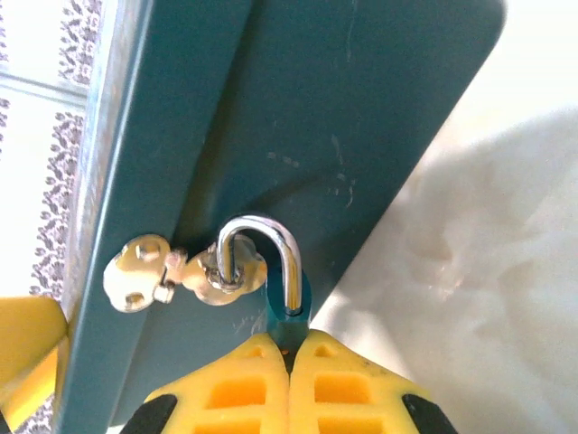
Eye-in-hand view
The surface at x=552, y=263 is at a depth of 69 millimeters.
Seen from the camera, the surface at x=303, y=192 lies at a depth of 89 millimeters.
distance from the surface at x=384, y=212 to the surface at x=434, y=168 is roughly 19 millimeters
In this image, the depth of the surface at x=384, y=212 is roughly 106 millimeters.
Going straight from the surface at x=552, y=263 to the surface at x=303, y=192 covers 54 millimeters.
